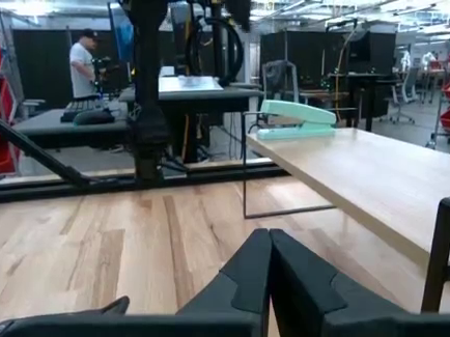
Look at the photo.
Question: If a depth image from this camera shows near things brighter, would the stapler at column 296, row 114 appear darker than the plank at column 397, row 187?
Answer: yes

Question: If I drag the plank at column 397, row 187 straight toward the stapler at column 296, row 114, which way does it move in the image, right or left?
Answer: left

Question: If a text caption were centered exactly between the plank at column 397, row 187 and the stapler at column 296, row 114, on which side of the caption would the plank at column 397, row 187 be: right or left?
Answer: right

